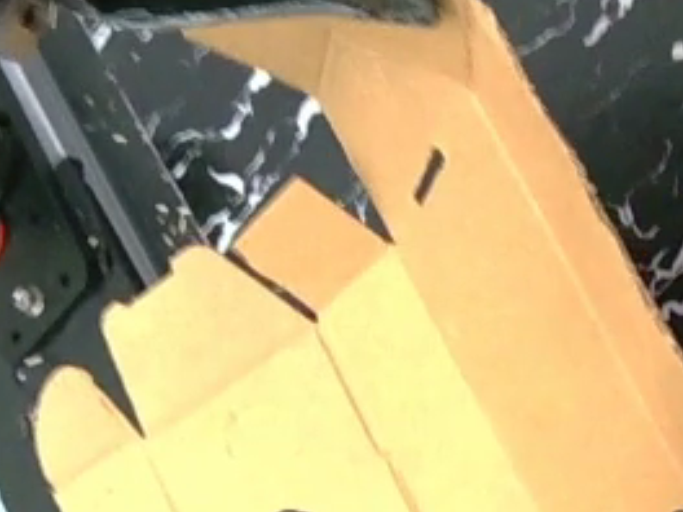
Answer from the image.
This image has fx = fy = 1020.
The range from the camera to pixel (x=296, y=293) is 41.0 cm.
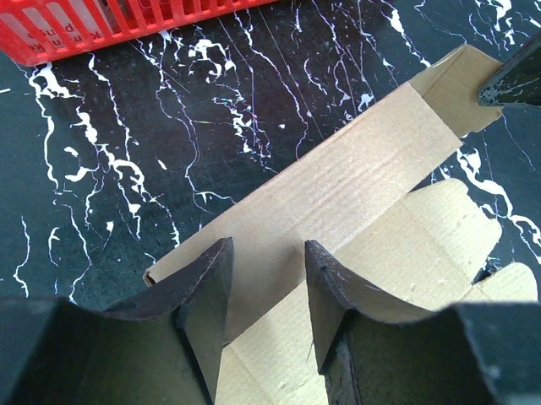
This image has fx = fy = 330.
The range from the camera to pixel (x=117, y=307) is 7.4 cm.
